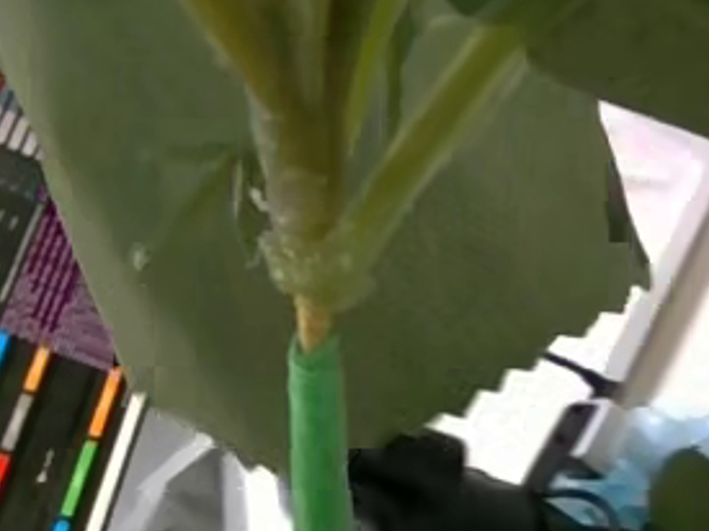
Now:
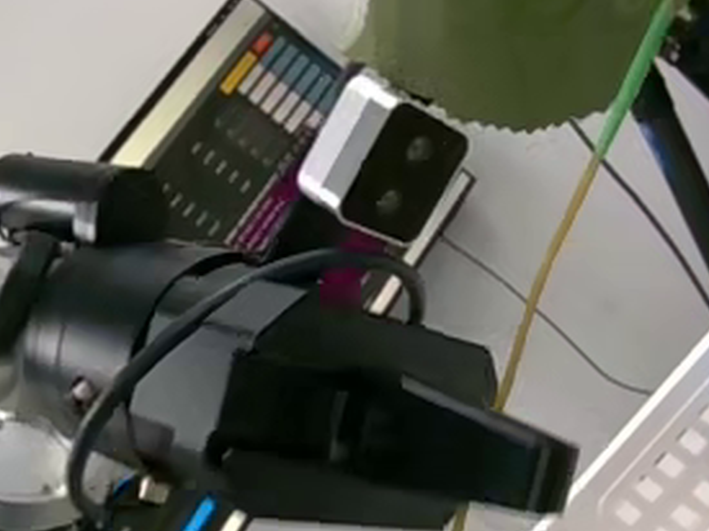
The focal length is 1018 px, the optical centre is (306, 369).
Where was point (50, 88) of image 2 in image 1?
out of view
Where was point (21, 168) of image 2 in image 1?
moved
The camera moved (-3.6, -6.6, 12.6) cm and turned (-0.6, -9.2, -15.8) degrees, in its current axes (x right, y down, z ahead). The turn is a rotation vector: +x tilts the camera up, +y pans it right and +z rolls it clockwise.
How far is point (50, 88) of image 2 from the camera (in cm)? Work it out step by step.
In image 1: out of view, so can't triangulate
Depth ≈ 217.1 cm
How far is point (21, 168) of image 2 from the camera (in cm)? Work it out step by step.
In image 1: it moved, so can't triangulate
Depth ≈ 41.8 cm
